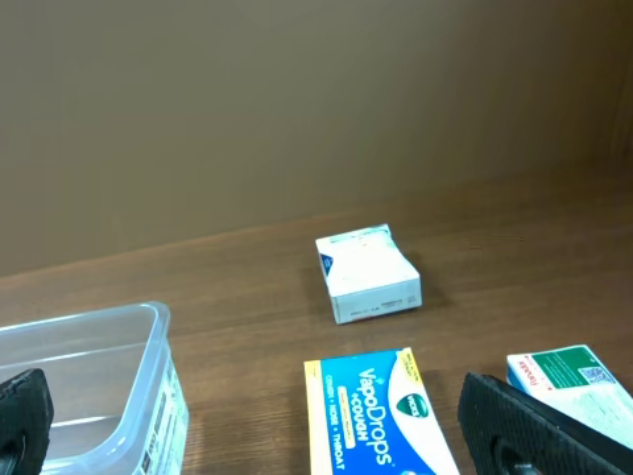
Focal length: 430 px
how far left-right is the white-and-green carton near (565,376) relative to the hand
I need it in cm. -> 18.8 cm right
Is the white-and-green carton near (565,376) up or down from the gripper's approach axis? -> down
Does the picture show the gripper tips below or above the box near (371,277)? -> below
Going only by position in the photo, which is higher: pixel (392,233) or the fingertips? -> pixel (392,233)
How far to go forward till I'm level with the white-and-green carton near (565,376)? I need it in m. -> 0.137 m
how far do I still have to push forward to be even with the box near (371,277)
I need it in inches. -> 10.5 in
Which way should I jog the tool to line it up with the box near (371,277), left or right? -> right
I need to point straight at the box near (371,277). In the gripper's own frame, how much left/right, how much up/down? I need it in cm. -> 9.3 cm right, then 12.5 cm down
